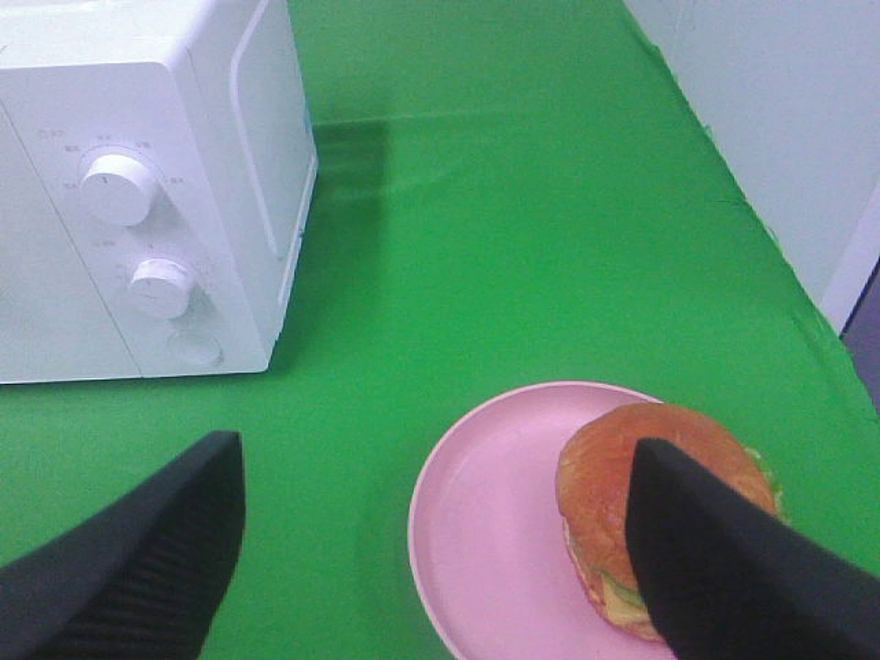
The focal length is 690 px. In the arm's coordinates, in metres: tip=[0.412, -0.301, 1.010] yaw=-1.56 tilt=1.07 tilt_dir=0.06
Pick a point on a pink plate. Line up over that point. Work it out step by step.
Pink plate: pixel (497, 580)
Where the gripper would land: below the picture
Offset right in the picture ~ 0.013 m
Offset up in the picture ~ 0.080 m
Picture right, in the arm's axes = (cos(yaw), sin(yaw)) = (cos(-1.56), sin(-1.56)) = (0.011, -1.000)
Picture up, in the arm's axes = (-sin(yaw), cos(yaw)) = (1.000, 0.011)
Move = offset right * picture right + offset up * picture up = 0.013 * (0.011, -1.000) + 0.080 * (1.000, 0.011) = (0.080, -0.012) m
Goal = tip + move = (0.412, -0.301) + (0.080, -0.012) = (0.492, -0.313) m
Distance to move = sqrt(0.080**2 + (-0.012)**2) = 0.081 m
Lined up before moving (within 0.02 m)? 0.081 >= 0.02, so no
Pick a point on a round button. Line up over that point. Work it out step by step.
Round button: pixel (117, 189)
Where the gripper would land: below the picture
Offset right in the picture ~ -0.180 m
Offset up in the picture ~ 0.238 m
Picture right, in the arm's axes = (cos(yaw), sin(yaw)) = (cos(-1.56), sin(-1.56)) = (0.011, -1.000)
Picture up, in the arm's axes = (-sin(yaw), cos(yaw)) = (1.000, 0.011)
Move = offset right * picture right + offset up * picture up = -0.180 * (0.011, -1.000) + 0.238 * (1.000, 0.011) = (0.236, 0.183) m
Goal = tip + move = (0.412, -0.301) + (0.236, 0.183) = (0.648, -0.118) m
Distance to move = sqrt(0.236**2 + 0.183**2) = 0.299 m
Lined up before moving (within 0.02 m)? 0.299 >= 0.02, so no
